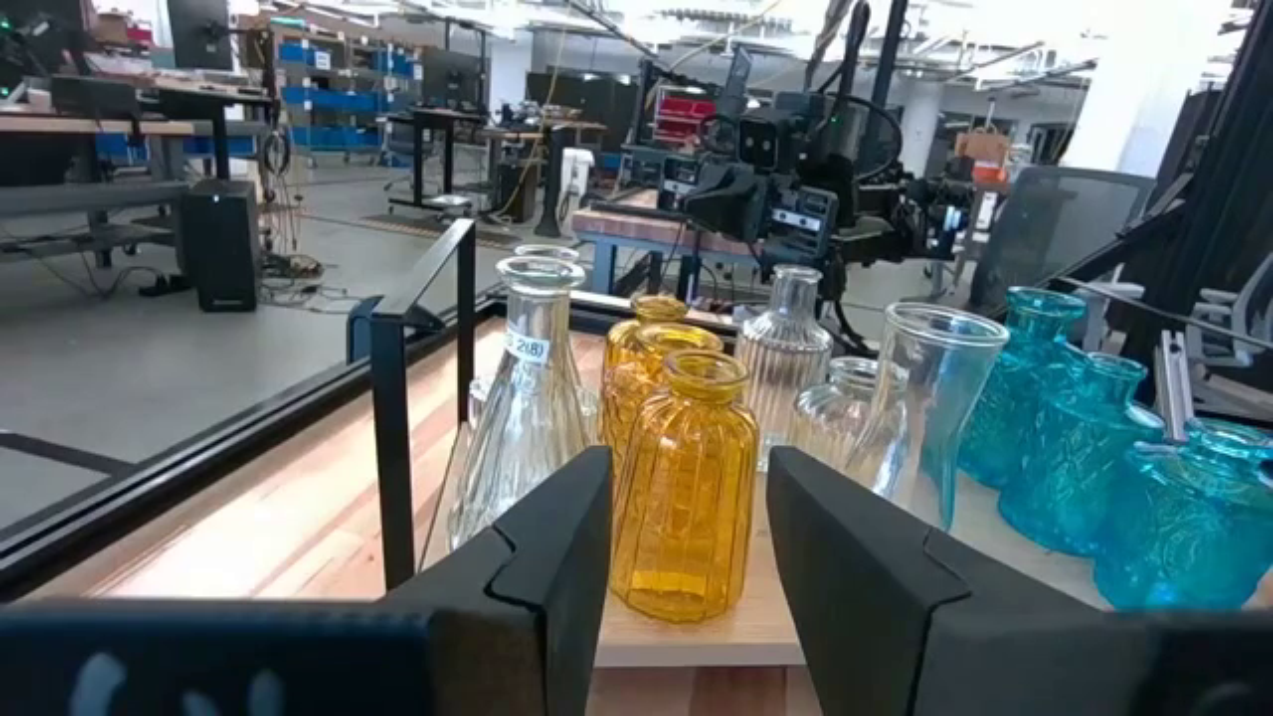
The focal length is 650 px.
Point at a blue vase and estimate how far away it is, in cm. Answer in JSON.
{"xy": [1055, 500], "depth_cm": 36.6}
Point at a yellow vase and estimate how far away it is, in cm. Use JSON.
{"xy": [687, 484], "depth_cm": 26.7}
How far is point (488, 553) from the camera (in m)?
0.07
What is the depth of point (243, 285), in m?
3.21
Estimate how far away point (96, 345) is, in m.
2.59
